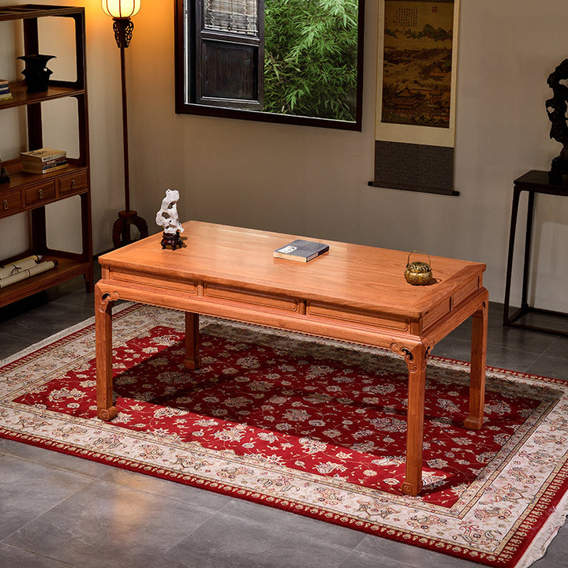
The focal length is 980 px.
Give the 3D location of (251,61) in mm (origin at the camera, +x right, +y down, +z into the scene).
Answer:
(-244, -1655, 7316)

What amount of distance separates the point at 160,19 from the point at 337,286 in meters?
3.91

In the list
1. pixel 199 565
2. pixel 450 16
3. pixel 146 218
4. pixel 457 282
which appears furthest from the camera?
pixel 146 218

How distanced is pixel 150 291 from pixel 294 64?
311 cm

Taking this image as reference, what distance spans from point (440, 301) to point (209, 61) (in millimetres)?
3900

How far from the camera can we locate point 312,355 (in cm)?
578

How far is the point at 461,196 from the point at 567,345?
1.31 m

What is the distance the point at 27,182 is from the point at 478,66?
3.01 metres

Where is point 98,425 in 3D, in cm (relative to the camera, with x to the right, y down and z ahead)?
(-91, 70, 483)

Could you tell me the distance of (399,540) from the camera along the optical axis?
3.87 m

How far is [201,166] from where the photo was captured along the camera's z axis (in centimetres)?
760

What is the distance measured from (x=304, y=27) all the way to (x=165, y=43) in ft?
3.73

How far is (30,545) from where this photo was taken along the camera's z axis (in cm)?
382

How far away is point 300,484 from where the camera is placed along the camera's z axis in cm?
429

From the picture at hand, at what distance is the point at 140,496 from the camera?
13.8ft

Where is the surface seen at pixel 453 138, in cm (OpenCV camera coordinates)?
(114, -98, 662)

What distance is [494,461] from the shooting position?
4527 mm

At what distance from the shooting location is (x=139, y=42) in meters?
7.60

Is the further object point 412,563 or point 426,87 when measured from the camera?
point 426,87

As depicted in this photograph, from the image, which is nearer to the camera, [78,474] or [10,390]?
[78,474]

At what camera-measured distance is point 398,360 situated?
573 centimetres

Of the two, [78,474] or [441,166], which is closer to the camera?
[78,474]

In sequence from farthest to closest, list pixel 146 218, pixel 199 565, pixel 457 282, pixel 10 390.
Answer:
1. pixel 146 218
2. pixel 10 390
3. pixel 457 282
4. pixel 199 565
